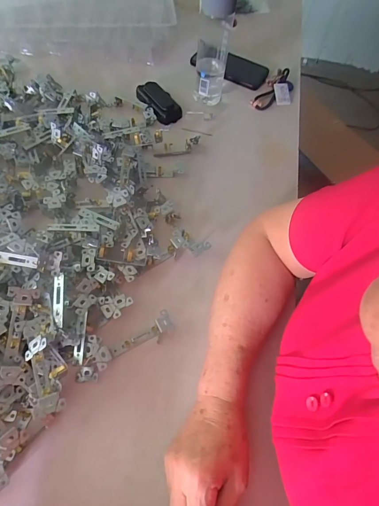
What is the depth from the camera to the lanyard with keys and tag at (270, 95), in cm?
65.9
